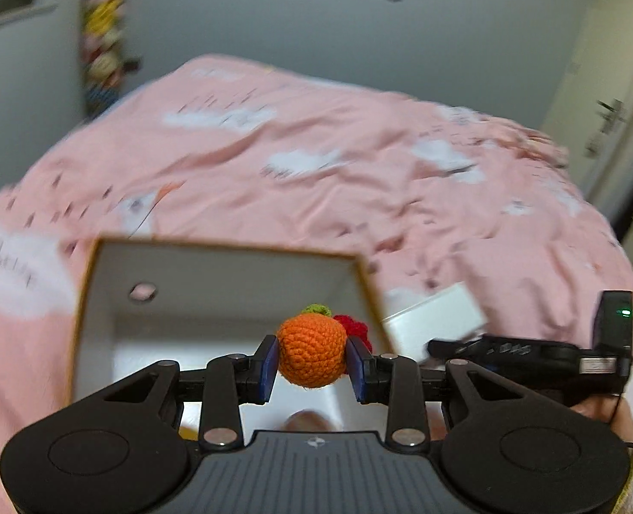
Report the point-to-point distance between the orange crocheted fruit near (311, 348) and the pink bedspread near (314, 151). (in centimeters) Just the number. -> 46.2
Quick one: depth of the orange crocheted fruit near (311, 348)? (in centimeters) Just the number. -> 12.5
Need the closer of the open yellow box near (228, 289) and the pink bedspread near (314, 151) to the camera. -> open yellow box
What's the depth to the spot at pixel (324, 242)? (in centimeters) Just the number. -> 37.5
